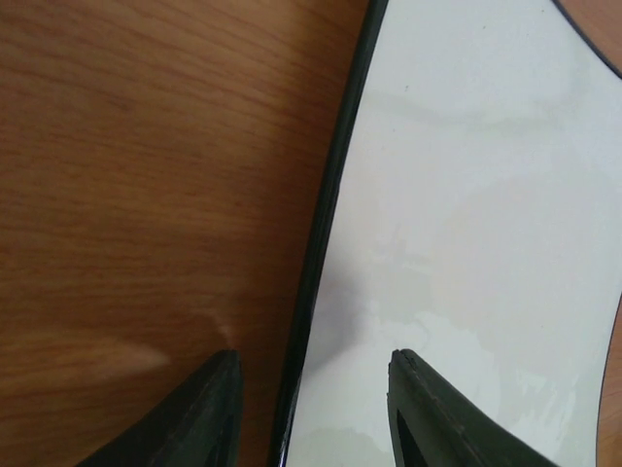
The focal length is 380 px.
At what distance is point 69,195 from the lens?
73 millimetres

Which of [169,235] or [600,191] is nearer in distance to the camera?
[169,235]

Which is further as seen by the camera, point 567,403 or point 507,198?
point 567,403

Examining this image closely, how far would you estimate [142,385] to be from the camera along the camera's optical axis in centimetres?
8.6

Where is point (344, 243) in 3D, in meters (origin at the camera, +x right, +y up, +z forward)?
(0.011, -0.003, 0.113)

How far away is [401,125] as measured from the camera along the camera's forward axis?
0.120 m

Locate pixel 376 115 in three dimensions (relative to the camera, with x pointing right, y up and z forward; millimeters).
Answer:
(20, 35, 113)

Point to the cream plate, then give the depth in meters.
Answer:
[466, 243], 0.149 meters

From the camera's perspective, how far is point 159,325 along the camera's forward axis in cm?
8.7

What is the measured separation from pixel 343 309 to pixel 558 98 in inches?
5.83

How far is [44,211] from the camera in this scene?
0.071m

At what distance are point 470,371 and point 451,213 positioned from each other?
0.238 feet

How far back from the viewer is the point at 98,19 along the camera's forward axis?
0.072m

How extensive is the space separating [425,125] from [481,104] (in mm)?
34

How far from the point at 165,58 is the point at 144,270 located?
4.5 centimetres

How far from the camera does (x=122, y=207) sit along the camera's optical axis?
7.9cm

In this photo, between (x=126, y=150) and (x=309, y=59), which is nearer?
(x=126, y=150)

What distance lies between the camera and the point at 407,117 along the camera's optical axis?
0.397 feet
